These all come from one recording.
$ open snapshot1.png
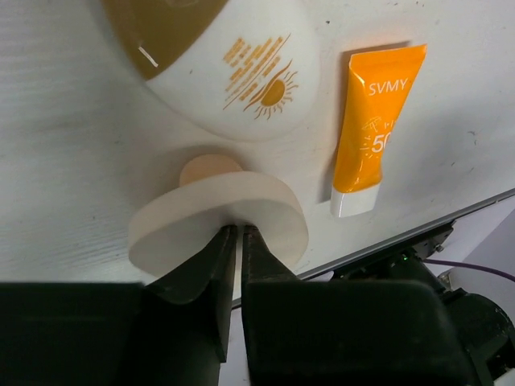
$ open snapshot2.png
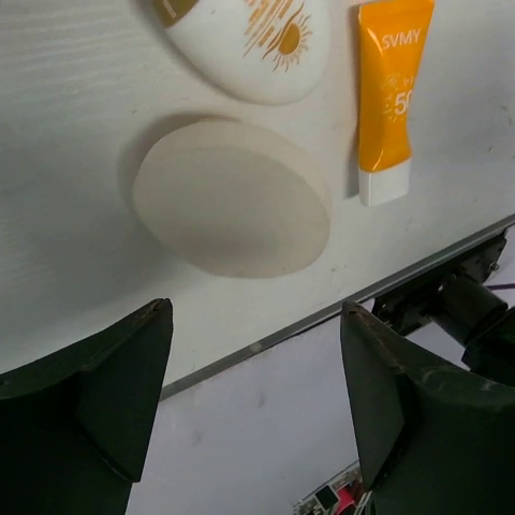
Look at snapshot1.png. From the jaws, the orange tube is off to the right as seen in the photo.
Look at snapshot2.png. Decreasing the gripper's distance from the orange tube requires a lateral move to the right.
